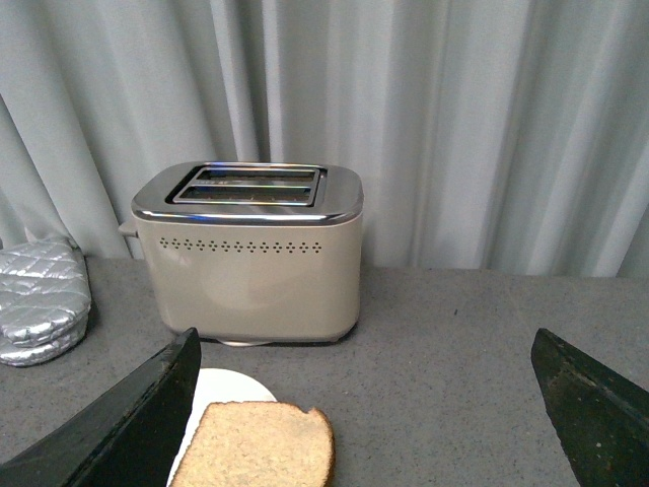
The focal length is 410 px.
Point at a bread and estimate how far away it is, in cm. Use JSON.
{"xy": [246, 443], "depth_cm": 35.5}
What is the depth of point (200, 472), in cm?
34.0
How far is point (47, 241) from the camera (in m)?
0.634
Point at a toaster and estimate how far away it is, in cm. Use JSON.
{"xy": [250, 244], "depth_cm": 41.1}
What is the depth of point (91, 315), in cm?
54.8
